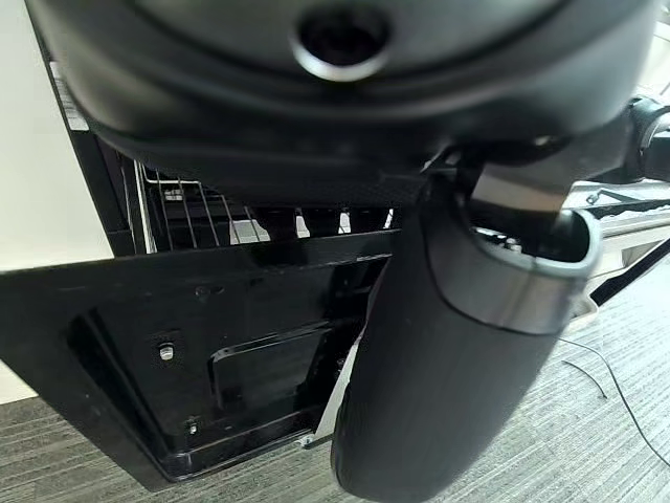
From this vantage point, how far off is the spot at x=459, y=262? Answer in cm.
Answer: around 6.1 centimetres
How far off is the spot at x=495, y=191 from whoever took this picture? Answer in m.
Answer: around 0.060 metres
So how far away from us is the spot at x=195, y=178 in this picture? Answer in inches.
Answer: around 2.6 inches
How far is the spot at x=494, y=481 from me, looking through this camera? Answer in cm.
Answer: around 78.3 centimetres
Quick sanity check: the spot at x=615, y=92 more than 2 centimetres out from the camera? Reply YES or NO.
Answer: YES
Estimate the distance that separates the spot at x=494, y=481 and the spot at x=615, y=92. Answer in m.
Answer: around 0.979 metres
